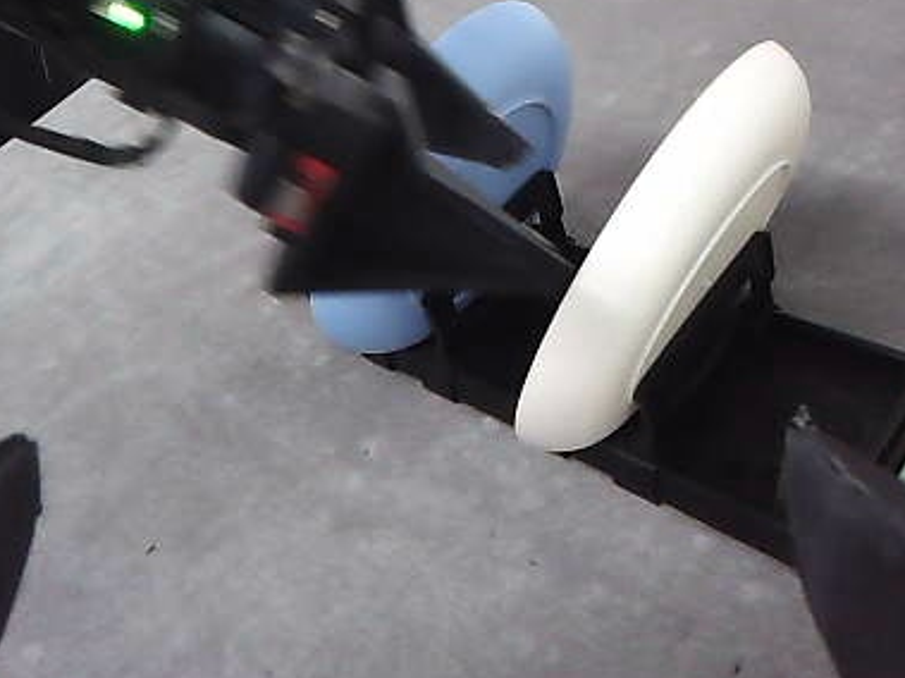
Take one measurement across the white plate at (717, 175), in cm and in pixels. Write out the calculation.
Physical size ≈ 17.9 cm
Opposite edges: (528, 443), (797, 65)
Size in pixels = √((797 - 528)² + (443 - 65)²) = 464 px
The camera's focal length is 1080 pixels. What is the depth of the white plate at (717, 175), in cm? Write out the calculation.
Depth = focal length × physical size / size in pixels = 1080 × 17.9 / 464 = 41.7 cm
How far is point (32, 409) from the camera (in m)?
0.681
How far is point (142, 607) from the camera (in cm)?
53.7
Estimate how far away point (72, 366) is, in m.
0.700
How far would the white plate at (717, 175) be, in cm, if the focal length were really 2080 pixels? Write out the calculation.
Depth = focal length × physical size / size in pixels = 2080 × 17.9 / 464 = 80.2 cm
